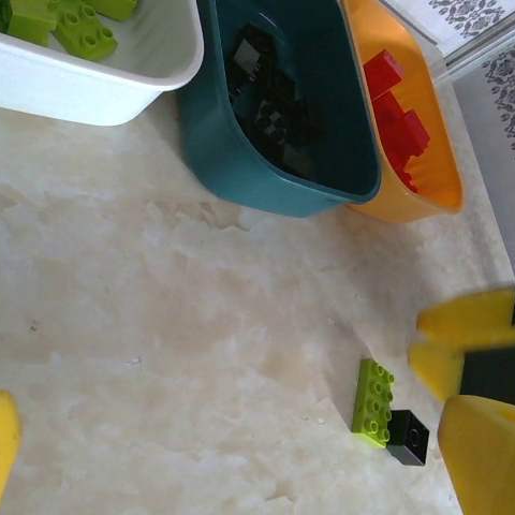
(1) What size is the lime green lego near x=372, y=415 along its longest edge? Use a full sentence.
Solution: The maximum extent of the lime green lego near x=372, y=415 is roughly 6.3 cm.
